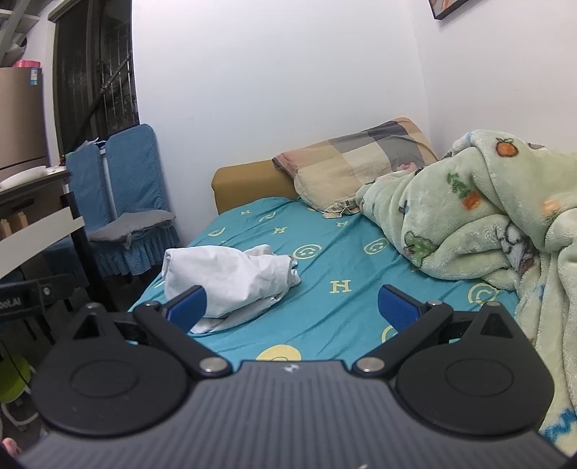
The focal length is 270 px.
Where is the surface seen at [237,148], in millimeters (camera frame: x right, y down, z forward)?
(-280, -369, 1293)

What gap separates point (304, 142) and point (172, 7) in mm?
1129

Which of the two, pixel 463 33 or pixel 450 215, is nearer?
pixel 450 215

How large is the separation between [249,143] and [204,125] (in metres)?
0.263

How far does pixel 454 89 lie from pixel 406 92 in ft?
1.030

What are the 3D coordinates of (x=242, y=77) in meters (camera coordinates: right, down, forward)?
(-0.252, -0.718, 1.177)

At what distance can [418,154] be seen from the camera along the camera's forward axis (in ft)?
3.379

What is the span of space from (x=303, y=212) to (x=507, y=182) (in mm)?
727

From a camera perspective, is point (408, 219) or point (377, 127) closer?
point (408, 219)

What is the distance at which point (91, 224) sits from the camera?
4.420ft

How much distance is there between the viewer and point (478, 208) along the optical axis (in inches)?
16.43

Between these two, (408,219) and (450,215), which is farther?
(408,219)

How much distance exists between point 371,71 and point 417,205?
0.948m

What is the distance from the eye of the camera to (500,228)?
1.219 feet

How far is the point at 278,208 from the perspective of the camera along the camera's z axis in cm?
106.5

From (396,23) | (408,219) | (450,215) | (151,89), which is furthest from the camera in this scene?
(151,89)

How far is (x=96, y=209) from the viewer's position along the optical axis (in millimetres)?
1335

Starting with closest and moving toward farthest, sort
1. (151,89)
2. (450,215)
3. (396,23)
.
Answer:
(450,215)
(396,23)
(151,89)

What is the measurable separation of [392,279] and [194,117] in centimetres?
121.7

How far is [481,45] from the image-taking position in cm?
59.3

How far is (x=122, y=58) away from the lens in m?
1.218

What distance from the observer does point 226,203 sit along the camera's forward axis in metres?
1.230

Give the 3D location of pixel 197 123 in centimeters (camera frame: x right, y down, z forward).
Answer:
(-49.4, -51.0, 126.4)
